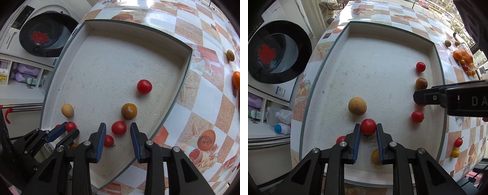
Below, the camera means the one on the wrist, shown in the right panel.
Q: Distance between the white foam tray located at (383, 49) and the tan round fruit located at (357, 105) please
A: The segment joining the white foam tray located at (383, 49) and the tan round fruit located at (357, 105) has a length of 13.2 centimeters.
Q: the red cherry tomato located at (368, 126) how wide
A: From the image, the width of the red cherry tomato located at (368, 126) is estimated at 2.1 centimeters.
